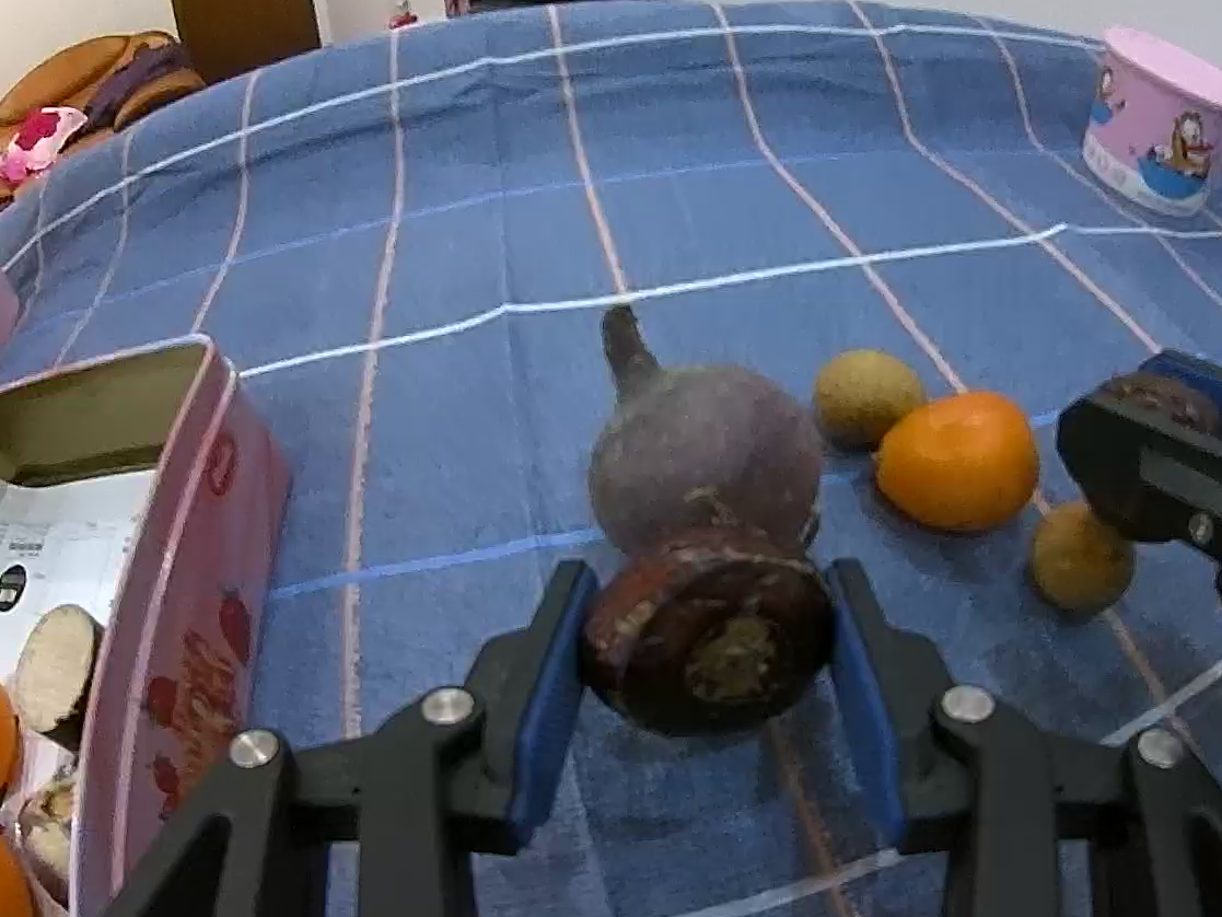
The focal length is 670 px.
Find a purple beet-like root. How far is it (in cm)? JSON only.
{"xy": [706, 462], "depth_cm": 12.0}
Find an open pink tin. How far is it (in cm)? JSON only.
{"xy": [191, 538], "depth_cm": 11.2}
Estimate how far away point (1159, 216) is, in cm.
30.1
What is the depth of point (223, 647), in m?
0.115
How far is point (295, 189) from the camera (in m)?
0.275
